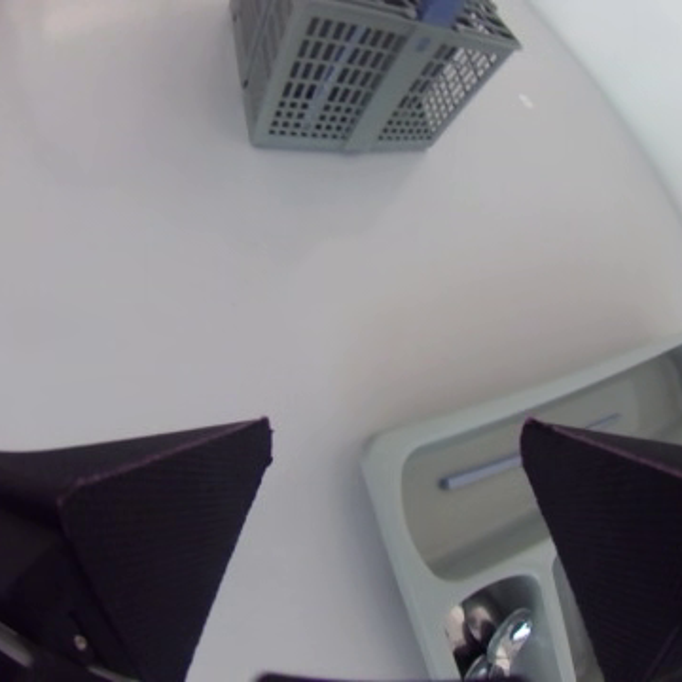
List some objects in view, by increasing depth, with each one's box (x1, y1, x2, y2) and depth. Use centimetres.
1. metal spoon: [485, 608, 534, 676]; 18.4 cm
2. gray plastic basket: [231, 0, 519, 152]; 20.6 cm

